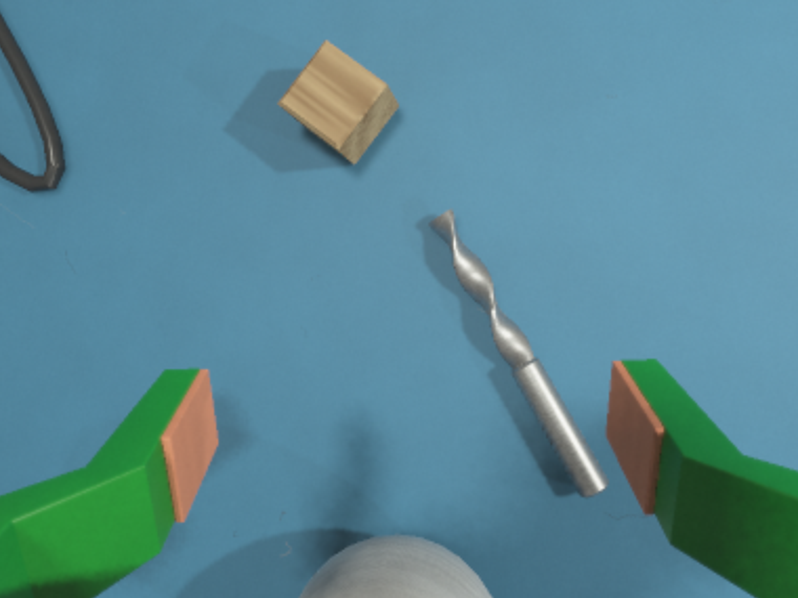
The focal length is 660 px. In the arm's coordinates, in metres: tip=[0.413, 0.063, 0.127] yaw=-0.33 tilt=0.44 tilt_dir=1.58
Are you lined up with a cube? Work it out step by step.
Cube: pixel (339, 101)
Where the gripper would land: (455, 354)
Gap right in the image ~ -0.034 m
Gap up in the image ~ 0.084 m
Image right, in the arm's axes = (cos(yaw), sin(yaw)) = (cos(-0.33), sin(-0.33)) = (0.946, -0.324)
Image up, in the arm's axes = (-sin(yaw), cos(yaw)) = (0.324, 0.946)
Move = gap right * image right + gap up * image up = -0.034 * (0.946, -0.324) + 0.084 * (0.324, 0.946) = (-0.005, 0.090) m
New position = tip + move = (0.413, 0.063) + (-0.005, 0.090) = (0.408, 0.153) m
Length of the move = sqrt((-0.005)**2 + 0.090**2) = 0.090 m
Lined up (within 0.02 m)? 0.090 >= 0.02, so no
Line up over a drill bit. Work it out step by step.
Drill bit: pixel (526, 366)
Where the gripper would land: (455, 354)
Gap right in the image ~ 0.023 m
Gap up in the image ~ -0.004 m
Image right, in the arm's axes = (cos(yaw), sin(yaw)) = (cos(-0.33), sin(-0.33)) = (0.946, -0.324)
Image up, in the arm's axes = (-sin(yaw), cos(yaw)) = (0.324, 0.946)
Move = gap right * image right + gap up * image up = 0.023 * (0.946, -0.324) + (-0.004) * (0.324, 0.946) = (0.020, -0.011) m
New position = tip + move = (0.413, 0.063) + (0.020, -0.011) = (0.433, 0.052) m
Length of the move = sqrt(0.020**2 + (-0.011)**2) = 0.023 m
Lined up before the move (within 0.02 m)? 0.023 >= 0.02, so no
